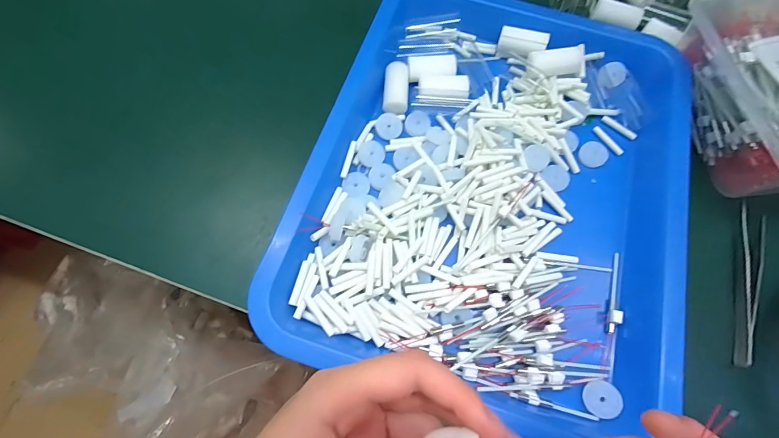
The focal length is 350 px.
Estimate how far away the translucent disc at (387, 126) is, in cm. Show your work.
Edge pixels: (374, 126), (403, 126)
True size across the line of sight ≈ 2.4 cm
Size in pixels = 403 - 374 = 29 px
Depth = focal length × true size / size in pixels = 350 × 2.4 / 29 = 29.0 cm
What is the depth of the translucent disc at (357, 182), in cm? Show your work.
Edge pixels: (341, 184), (370, 184)
True size across the line of sight ≈ 2.2 cm
Size in pixels = 370 - 341 = 29 px
Depth = focal length × true size / size in pixels = 350 × 2.2 / 29 = 26.6 cm
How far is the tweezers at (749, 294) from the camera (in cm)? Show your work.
Edge pixels: (746, 201), (738, 367)
True size across the line of sight ≈ 12.1 cm
Size in pixels = √((746 - 738)² + (367 - 201)²) = 166 px
Depth = focal length × true size / size in pixels = 350 × 12.1 / 166 = 25.5 cm
